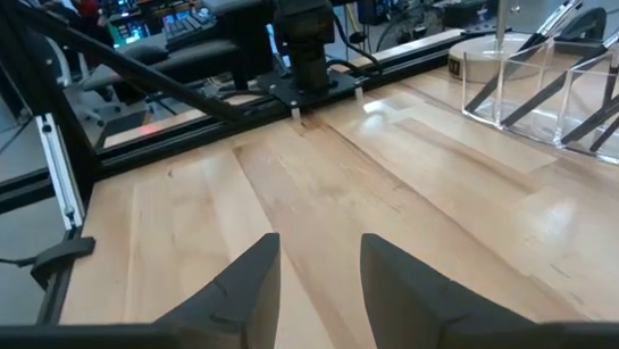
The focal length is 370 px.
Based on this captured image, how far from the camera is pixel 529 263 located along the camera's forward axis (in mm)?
265

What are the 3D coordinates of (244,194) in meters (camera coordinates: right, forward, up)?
(-0.072, 0.406, -0.023)

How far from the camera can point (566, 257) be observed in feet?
0.865

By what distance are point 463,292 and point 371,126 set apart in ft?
1.424

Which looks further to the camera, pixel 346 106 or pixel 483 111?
pixel 346 106

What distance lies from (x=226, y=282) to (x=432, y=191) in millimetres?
311

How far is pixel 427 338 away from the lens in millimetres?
68

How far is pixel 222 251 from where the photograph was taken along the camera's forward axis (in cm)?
33.1

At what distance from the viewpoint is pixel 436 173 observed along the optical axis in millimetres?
378

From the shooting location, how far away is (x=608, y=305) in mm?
229

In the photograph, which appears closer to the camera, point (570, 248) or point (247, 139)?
point (570, 248)

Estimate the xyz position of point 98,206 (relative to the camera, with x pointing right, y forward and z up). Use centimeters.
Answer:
(-26.4, 44.3, -4.0)

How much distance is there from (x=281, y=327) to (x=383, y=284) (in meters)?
0.186

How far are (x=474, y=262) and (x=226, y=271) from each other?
244 millimetres

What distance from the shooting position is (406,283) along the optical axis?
0.249 ft

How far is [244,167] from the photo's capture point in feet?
1.512

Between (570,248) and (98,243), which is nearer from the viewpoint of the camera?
(570,248)

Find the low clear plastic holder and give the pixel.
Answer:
(548, 99)
